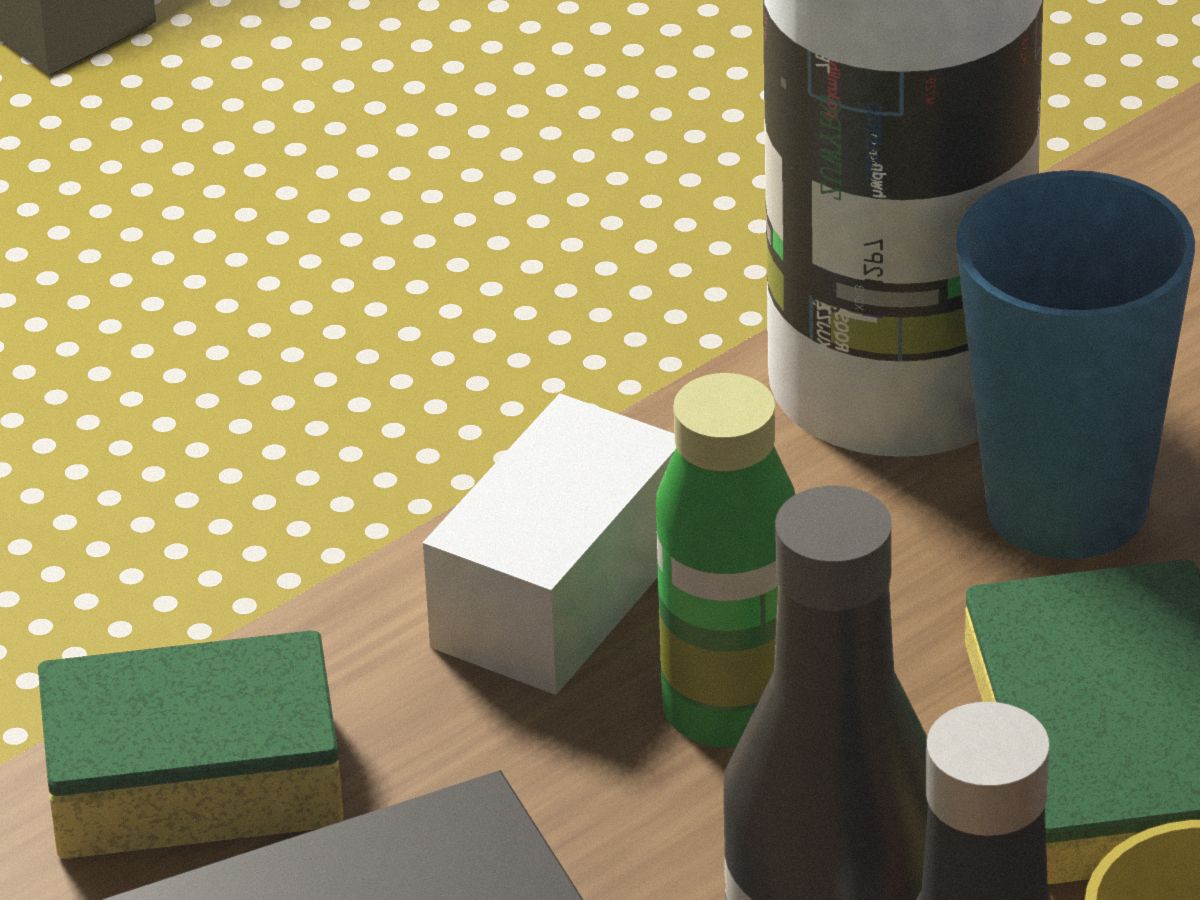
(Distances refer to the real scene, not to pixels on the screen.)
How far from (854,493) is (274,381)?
57.81 inches

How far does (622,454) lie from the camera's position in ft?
5.699

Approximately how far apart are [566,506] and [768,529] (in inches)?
3.75

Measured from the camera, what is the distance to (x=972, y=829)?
1.355 metres

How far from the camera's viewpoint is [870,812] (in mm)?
1455

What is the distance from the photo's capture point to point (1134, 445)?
1.730 meters

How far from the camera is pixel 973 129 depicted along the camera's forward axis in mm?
1721

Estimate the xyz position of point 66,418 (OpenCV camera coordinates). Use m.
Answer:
(-0.277, -0.016, 2.860)

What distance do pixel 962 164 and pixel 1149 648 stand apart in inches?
6.48

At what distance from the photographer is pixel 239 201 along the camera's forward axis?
2999 mm

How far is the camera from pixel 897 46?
1.695m

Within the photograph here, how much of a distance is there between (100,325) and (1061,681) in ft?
4.305

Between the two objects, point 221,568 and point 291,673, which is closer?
point 291,673

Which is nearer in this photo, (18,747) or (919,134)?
(919,134)

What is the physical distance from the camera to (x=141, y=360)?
289.5 cm

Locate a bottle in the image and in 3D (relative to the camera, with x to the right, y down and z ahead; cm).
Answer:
(719, 556), at (3.6, 3.2, 164.6)

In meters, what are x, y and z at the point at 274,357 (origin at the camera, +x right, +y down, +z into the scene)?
(-0.171, -0.049, 2.894)

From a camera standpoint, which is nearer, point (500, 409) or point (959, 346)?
point (959, 346)

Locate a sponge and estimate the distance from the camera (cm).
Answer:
(1099, 696), 167.3 cm
